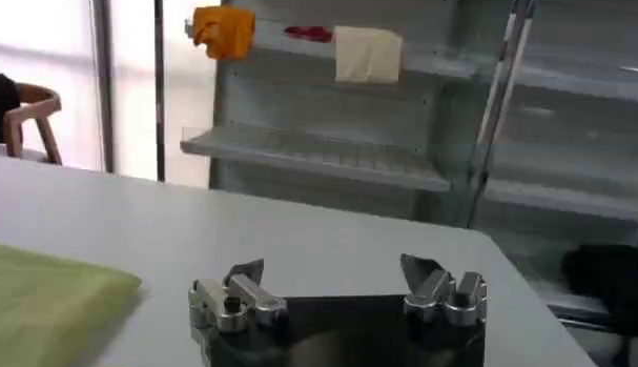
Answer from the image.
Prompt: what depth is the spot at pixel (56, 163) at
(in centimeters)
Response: 159.5 cm from the camera.

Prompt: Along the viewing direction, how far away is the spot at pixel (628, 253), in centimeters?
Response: Approximately 121.2 cm.

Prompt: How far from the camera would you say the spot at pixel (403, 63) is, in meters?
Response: 1.051 m or so.

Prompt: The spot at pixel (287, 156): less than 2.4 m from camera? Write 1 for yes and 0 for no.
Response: 1

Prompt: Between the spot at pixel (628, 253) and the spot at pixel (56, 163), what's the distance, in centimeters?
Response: Straight line: 236.6 cm.

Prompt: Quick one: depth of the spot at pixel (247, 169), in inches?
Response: 61.1 in, roughly.

